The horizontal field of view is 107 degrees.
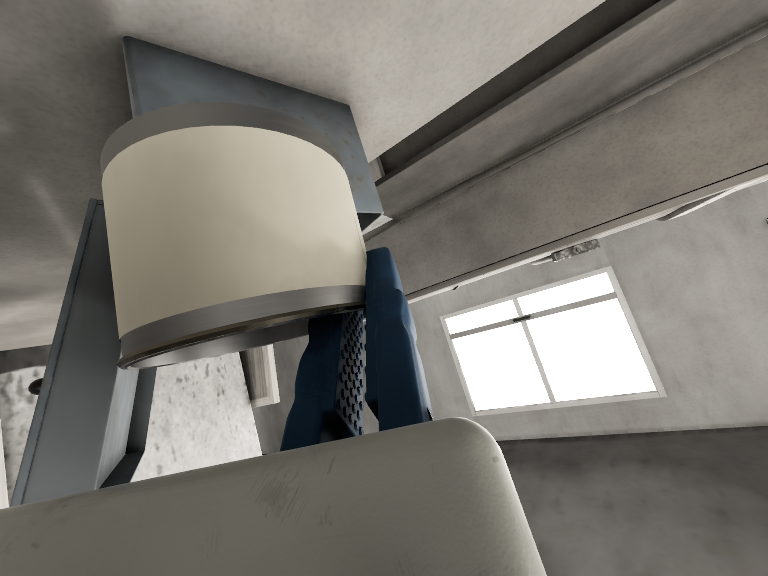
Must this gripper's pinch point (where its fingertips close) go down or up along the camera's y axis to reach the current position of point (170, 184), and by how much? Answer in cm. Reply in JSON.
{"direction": "up", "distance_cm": 2.3}

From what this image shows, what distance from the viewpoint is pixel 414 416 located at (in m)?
0.064

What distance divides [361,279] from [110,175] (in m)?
0.090

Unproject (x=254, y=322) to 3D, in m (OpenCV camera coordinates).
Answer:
(-0.037, 0.010, 0.079)

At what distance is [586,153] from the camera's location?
47.8 cm

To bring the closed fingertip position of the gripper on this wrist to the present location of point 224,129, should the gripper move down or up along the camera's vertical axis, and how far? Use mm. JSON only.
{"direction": "up", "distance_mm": 42}

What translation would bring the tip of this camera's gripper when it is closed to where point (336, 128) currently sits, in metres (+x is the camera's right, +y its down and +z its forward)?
(-0.040, -0.147, 0.138)

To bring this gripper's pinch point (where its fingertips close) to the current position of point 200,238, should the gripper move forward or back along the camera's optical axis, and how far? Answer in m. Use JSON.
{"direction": "back", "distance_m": 0.054}

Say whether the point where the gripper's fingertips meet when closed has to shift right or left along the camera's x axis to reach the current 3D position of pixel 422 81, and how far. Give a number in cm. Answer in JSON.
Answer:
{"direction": "right", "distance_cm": 4.7}

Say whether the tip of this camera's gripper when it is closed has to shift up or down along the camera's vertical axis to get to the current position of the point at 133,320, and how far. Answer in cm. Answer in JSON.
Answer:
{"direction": "down", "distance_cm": 1.8}

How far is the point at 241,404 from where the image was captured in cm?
126.8

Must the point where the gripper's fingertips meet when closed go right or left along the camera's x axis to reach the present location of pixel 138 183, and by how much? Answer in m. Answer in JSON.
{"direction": "left", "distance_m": 0.069}

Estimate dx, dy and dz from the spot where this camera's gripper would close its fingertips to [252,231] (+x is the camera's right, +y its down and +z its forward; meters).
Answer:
(-0.034, -0.009, -0.050)

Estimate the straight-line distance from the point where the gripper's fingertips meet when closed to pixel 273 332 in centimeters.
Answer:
8.0

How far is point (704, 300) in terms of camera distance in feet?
7.810

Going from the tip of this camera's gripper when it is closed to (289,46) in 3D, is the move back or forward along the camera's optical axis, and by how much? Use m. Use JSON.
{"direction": "forward", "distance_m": 0.087}

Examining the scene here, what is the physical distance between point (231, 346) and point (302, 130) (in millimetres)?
119

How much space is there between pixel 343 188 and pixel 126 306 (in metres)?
0.085

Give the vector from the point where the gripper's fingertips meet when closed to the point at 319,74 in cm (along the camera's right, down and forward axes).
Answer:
(-5.2, -18.4, 11.8)

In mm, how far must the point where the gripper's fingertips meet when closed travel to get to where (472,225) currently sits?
494
